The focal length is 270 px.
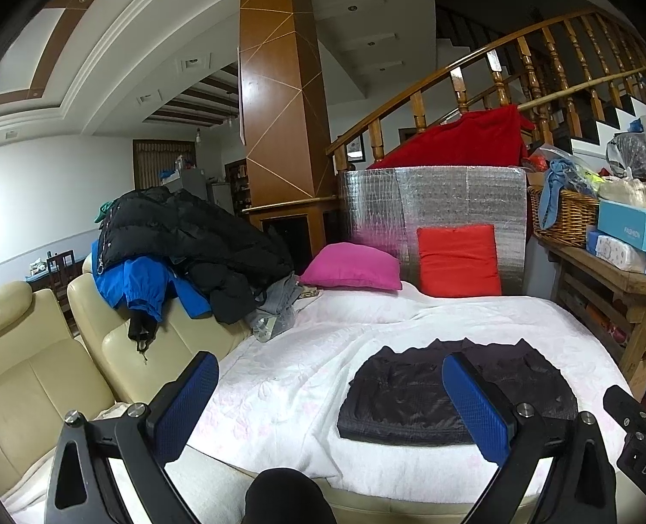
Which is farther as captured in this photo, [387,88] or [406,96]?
[387,88]

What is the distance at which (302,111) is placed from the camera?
1.148m

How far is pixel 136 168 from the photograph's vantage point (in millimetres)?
3445

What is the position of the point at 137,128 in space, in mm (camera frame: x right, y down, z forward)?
(-3056, -2259, 3160)

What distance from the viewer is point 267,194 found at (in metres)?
1.319

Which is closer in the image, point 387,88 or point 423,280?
point 423,280

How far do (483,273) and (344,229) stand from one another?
0.764 metres

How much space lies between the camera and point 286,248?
4.013ft

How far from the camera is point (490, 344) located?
57.9 cm

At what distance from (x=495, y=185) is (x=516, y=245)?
0.328 m

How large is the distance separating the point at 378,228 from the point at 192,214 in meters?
0.938

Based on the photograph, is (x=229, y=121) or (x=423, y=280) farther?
(x=229, y=121)

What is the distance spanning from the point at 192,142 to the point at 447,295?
208.23 inches

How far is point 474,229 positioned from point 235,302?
1125mm

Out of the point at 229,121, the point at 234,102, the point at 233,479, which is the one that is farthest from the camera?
the point at 229,121

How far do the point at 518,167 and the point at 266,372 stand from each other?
138.8 centimetres

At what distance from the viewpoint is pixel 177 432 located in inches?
2.74

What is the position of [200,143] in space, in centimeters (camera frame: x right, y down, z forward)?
(-241.3, -236.9, 445.8)

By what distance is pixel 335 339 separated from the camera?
0.827 m

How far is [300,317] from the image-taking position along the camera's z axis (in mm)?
1035

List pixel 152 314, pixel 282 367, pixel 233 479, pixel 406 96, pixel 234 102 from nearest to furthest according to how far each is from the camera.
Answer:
pixel 233 479 → pixel 152 314 → pixel 282 367 → pixel 406 96 → pixel 234 102

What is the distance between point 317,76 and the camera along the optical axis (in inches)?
50.89

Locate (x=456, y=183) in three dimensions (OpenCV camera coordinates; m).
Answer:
(0.660, -0.400, 1.153)
